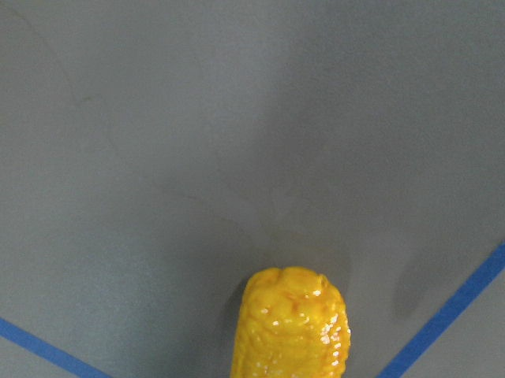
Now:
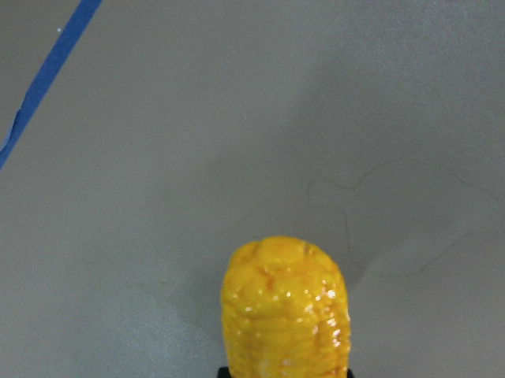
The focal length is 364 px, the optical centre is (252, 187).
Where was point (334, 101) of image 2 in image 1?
out of view
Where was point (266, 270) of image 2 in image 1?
moved
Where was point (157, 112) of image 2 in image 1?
out of view
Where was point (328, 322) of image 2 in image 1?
moved
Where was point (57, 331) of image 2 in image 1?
out of view
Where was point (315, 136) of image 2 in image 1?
out of view
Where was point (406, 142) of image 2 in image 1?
out of view
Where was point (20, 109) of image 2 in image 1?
out of view
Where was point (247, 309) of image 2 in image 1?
moved
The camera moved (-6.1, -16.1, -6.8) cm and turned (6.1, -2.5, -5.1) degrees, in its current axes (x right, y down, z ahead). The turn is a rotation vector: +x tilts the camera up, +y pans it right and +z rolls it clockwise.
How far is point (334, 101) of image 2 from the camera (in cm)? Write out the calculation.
Match in image 1: out of view, so can't triangulate
Depth by eye ~ 19.0 cm
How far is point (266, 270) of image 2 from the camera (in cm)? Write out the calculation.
Match in image 1: it moved, so can't triangulate
Depth by eye ~ 13.5 cm
